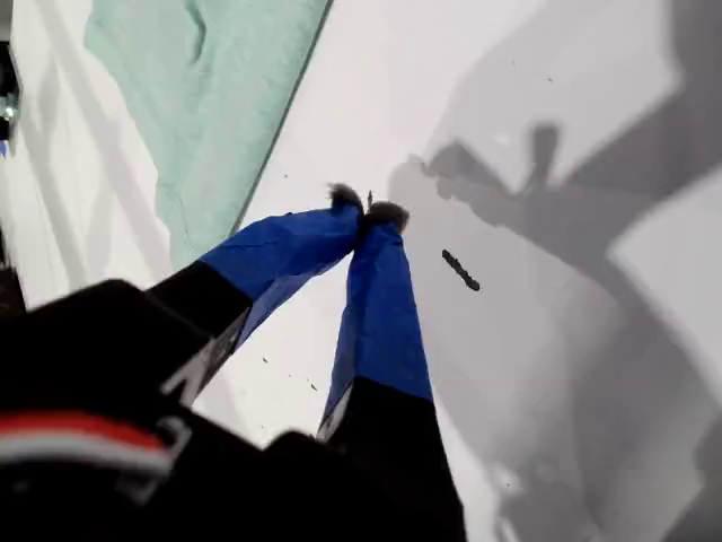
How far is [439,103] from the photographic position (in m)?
0.147

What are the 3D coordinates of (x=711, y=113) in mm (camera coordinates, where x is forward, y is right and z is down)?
(103, 65, -29)

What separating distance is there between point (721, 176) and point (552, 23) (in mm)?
48

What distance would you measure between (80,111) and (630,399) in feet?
1.276

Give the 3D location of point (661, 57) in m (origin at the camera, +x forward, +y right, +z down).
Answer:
(0.107, 0.058, -0.041)

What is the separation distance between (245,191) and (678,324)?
162 mm

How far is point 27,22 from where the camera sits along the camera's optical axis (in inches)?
17.70

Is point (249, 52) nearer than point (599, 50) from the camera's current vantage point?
No

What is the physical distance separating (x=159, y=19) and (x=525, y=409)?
8.58 inches

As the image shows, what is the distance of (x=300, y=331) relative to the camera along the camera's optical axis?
0.217 meters

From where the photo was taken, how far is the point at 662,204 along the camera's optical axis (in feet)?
0.368

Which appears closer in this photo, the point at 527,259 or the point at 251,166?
the point at 527,259

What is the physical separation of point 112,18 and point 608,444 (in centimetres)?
29.1

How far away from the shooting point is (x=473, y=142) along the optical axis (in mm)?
142

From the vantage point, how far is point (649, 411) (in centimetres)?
12.4

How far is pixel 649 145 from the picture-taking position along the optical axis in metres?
0.112

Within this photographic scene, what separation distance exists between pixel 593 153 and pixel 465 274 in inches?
1.85

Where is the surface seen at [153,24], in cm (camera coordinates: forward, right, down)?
(24.8, -9.0, -11.0)

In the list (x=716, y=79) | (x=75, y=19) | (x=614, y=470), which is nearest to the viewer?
(x=716, y=79)

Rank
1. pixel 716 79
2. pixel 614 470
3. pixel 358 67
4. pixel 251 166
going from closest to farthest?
pixel 716 79, pixel 614 470, pixel 358 67, pixel 251 166

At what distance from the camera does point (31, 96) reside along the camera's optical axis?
1.600 ft

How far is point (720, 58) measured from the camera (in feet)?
0.329

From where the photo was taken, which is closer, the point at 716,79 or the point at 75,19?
the point at 716,79
